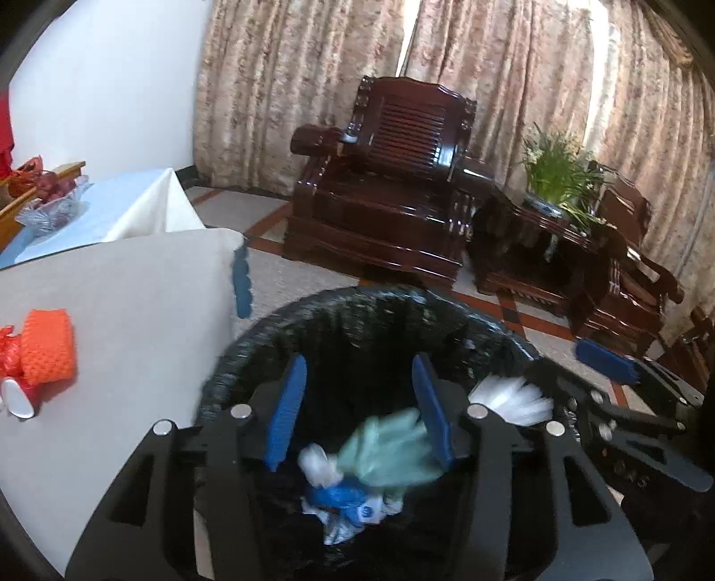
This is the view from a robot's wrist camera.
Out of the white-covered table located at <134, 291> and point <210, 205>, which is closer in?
The white-covered table located at <134, 291>
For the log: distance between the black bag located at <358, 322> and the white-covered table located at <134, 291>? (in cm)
Approximately 29.1 centimeters
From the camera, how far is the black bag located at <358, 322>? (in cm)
Approximately 29.1 centimeters
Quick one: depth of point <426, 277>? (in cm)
Approximately 115.5 centimeters
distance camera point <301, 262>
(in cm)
Approximately 129.6 centimeters
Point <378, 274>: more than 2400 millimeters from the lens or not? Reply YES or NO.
NO
